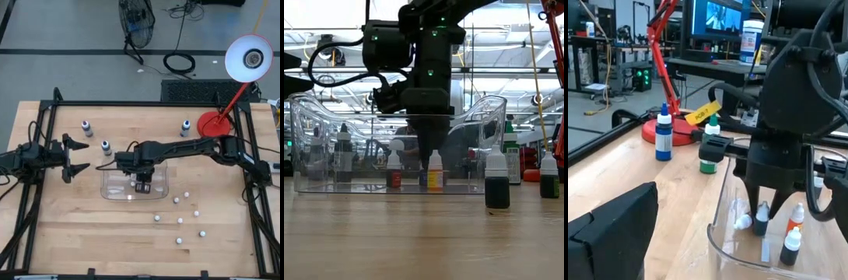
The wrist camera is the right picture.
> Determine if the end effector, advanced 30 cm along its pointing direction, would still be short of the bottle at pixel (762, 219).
No.
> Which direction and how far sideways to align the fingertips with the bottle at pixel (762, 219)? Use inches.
Should be 1.7 in right.
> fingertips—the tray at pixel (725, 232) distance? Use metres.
I'd put it at 0.253 m.
